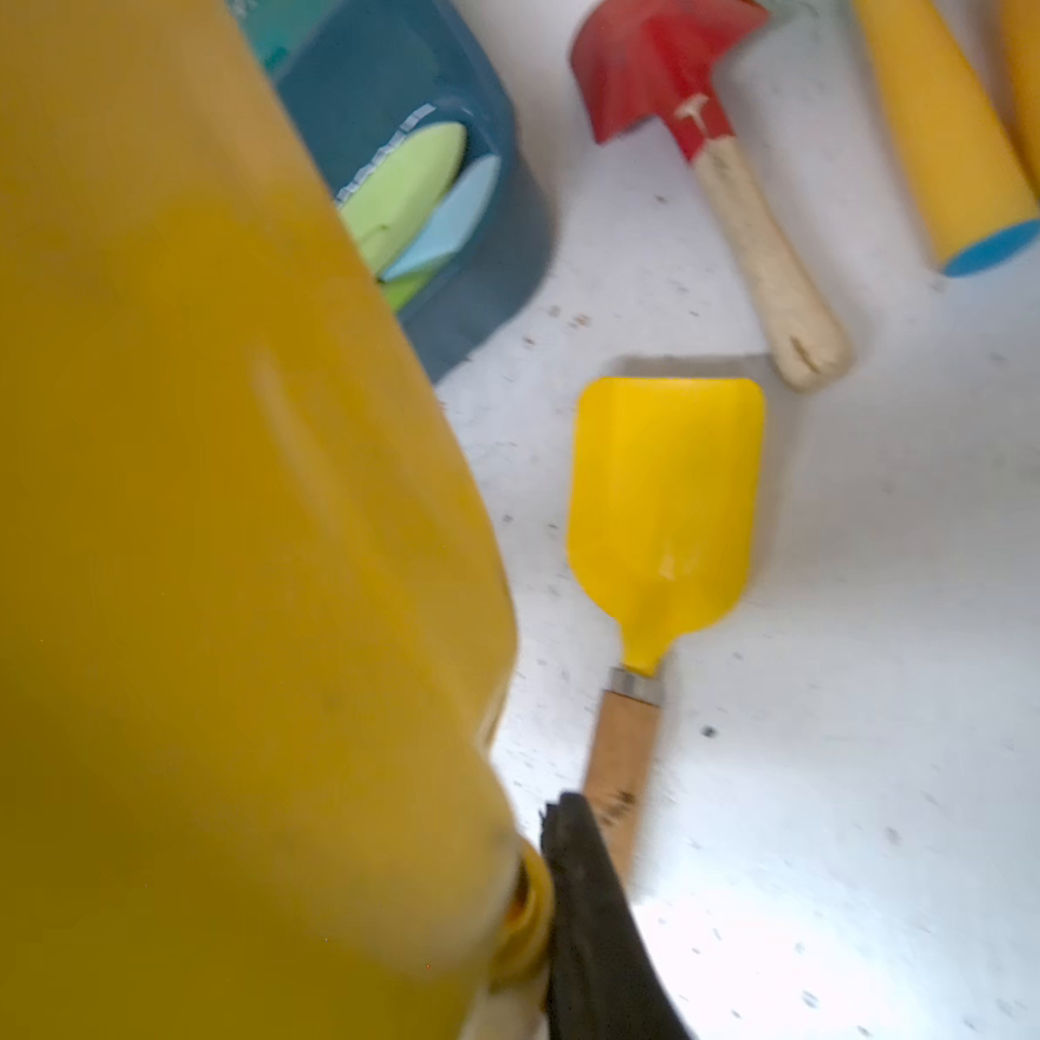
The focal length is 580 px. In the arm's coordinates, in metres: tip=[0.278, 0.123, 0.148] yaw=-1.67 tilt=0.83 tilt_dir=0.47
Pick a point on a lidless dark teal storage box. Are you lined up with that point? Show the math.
Lidless dark teal storage box: at (386, 67)
Going straight down, the gripper lands at: (659, 736)
Offset right in the picture ≈ -0.105 m
Offset up in the picture ≈ 0.283 m
Picture right, in the arm's axes = (cos(yaw), sin(yaw)) = (cos(-1.67), sin(-1.67)) = (-0.099, -0.995)
Picture up, in the arm's axes = (-sin(yaw), cos(yaw)) = (0.995, -0.099)
Move = offset right × picture right + offset up × picture up = -0.105 × (-0.099, -0.995) + 0.283 × (0.995, -0.099) = (0.292, 0.076) m
Goal = tip + move = (0.278, 0.123) + (0.292, 0.076) = (0.570, 0.199) m
Distance to move = √(0.292² + 0.076²) = 0.302 m
Lined up (within 0.02 m)? 0.302 ≥ 0.02, so no
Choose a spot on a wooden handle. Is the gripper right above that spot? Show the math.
Wooden handle: at (802, 330)
Going straight down, the gripper lands at: (659, 736)
Offset right in the picture ≈ 0.055 m
Offset up in the picture ≈ 0.123 m
Picture right, in the arm's axes = (cos(yaw), sin(yaw)) = (cos(-1.67), sin(-1.67)) = (-0.099, -0.995)
Picture up, in the arm's axes = (-sin(yaw), cos(yaw)) = (0.995, -0.099)
Move = offset right × picture right + offset up × picture up = 0.055 × (-0.099, -0.995) + 0.123 × (0.995, -0.099) = (0.117, -0.067) m
Goal = tip + move = (0.278, 0.123) + (0.117, -0.067) = (0.395, 0.056) m
Distance to move = √(0.117² + (-0.067)²) = 0.135 m
Lined up (within 0.02 m)? 0.135 ≥ 0.02, so no
